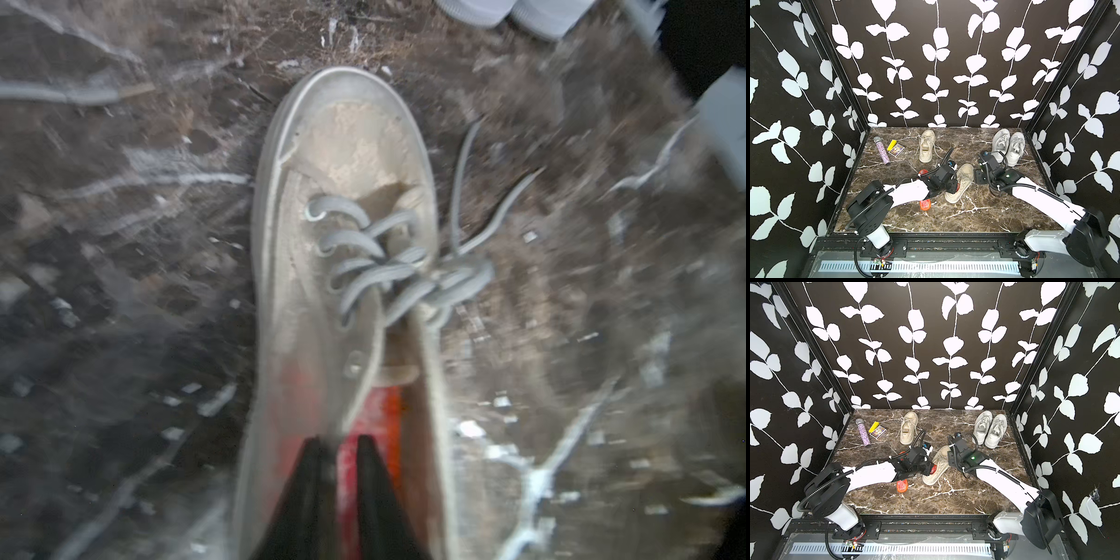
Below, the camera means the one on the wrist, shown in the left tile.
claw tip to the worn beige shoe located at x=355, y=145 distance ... 13 centimetres.
